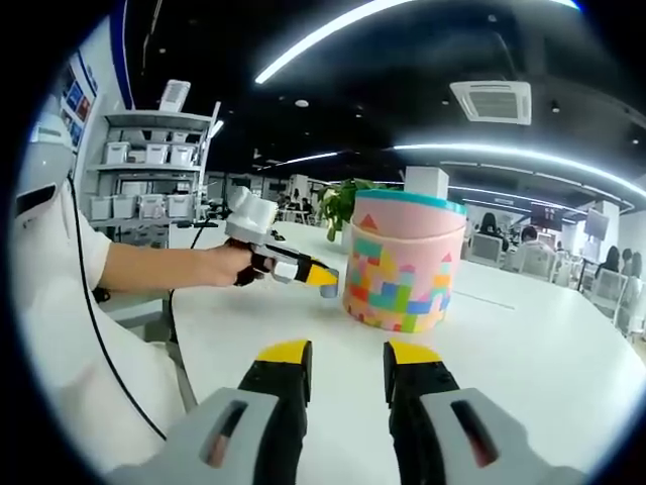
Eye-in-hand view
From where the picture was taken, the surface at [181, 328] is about 0.2 metres away.
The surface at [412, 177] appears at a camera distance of 4.9 metres.
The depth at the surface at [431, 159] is 4.7 metres.
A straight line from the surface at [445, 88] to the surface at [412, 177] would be 3.1 metres long.
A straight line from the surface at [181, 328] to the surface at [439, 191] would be 5.5 metres long.
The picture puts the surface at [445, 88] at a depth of 1.8 metres.
